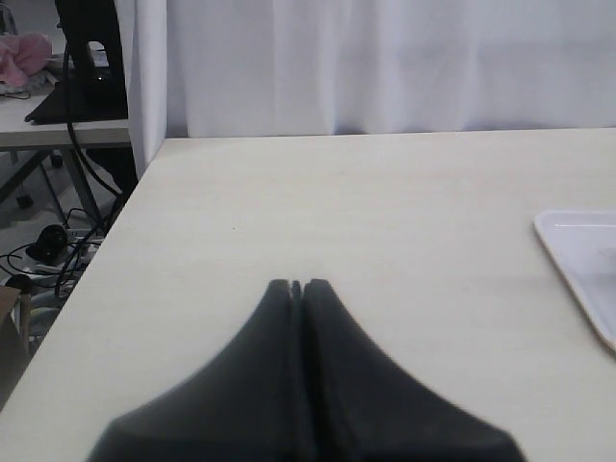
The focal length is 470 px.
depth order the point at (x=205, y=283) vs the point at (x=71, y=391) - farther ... The point at (x=205, y=283).
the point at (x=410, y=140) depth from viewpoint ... 72.5 cm.
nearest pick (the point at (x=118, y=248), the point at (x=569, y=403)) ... The point at (x=569, y=403).
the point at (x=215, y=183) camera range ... 63.6 cm.
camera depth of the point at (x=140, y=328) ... 41.9 cm.
